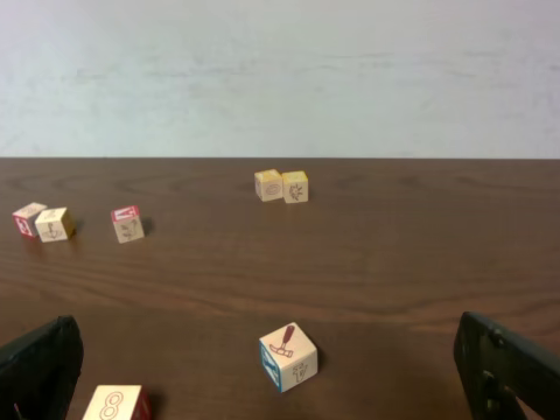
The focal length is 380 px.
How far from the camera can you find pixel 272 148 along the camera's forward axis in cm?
59.3

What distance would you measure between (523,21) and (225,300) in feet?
1.56

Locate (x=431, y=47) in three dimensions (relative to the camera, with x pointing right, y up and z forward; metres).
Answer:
(0.193, 0.208, 0.491)

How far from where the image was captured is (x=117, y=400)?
0.748ft

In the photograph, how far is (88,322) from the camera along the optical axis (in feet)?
1.06

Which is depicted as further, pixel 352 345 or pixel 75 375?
pixel 352 345

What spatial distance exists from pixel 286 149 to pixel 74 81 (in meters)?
0.36

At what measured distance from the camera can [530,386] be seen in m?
0.07

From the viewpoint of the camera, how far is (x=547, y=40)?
471 millimetres

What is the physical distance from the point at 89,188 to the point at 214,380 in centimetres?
39.4

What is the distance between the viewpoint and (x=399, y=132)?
1.817 feet

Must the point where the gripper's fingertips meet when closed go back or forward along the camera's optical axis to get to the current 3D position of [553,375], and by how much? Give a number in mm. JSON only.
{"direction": "back", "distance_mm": 28}

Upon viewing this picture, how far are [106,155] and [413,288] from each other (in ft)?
1.77

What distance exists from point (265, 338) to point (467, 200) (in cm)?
33.5

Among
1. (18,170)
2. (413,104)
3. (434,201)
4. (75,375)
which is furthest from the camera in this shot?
(18,170)

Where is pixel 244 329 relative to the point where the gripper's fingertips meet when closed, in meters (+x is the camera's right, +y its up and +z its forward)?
(-0.024, -0.065, 0.218)

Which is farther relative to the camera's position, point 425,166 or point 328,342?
point 425,166

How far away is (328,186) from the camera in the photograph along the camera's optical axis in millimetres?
523

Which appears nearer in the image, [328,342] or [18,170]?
[328,342]

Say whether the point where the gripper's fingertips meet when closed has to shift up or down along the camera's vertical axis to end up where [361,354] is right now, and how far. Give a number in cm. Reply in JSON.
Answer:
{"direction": "down", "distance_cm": 7.5}

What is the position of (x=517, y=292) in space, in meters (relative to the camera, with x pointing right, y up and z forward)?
(0.207, -0.072, 0.340)

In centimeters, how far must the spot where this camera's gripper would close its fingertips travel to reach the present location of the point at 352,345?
22.3

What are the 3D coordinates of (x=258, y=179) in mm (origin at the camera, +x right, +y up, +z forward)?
(-28, 39, 481)

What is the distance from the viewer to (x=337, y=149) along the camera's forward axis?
0.58 metres

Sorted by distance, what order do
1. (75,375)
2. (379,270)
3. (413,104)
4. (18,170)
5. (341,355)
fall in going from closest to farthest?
(75,375), (341,355), (379,270), (413,104), (18,170)

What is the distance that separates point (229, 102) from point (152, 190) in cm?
17.4

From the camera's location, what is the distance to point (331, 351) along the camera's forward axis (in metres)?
0.29
